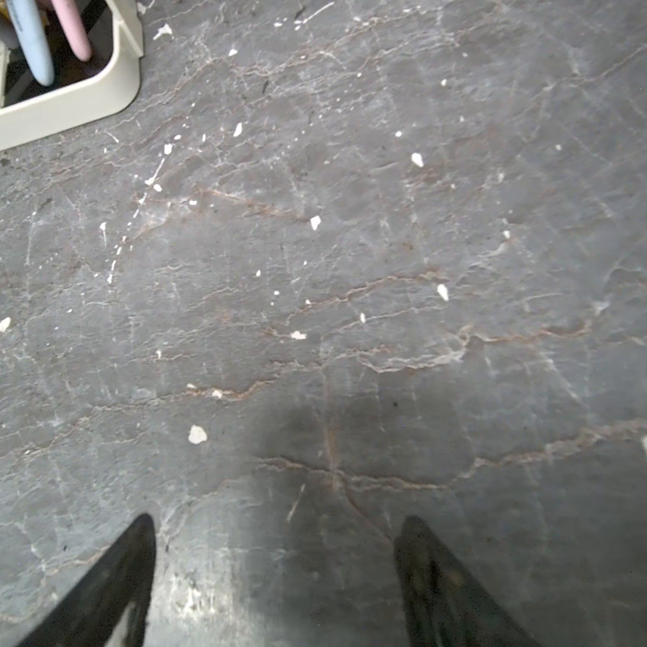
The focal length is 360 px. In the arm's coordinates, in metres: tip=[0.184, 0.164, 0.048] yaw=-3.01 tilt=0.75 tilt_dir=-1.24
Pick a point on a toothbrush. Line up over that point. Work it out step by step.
Toothbrush: pixel (23, 30)
Going straight down, the gripper lands at: (305, 501)
Error right in the image ≈ -0.123 m
Error up in the image ≈ 0.189 m
Image right, in the arm's axes = (cos(yaw), sin(yaw)) = (cos(-3.01), sin(-3.01)) = (-0.991, -0.131)
Image up, in the arm's axes = (-sin(yaw), cos(yaw)) = (0.131, -0.991)
Move = error right × image right + error up × image up = -0.123 × (-0.991, -0.131) + 0.189 × (0.131, -0.991) = (0.147, -0.171) m
Target = tip + move = (0.184, 0.164) + (0.147, -0.171) = (0.331, -0.007) m
Length of the move = √(0.147² + (-0.171)²) = 0.225 m
Lined up before the move (within 0.02 m)? 0.225 ≥ 0.02, so no
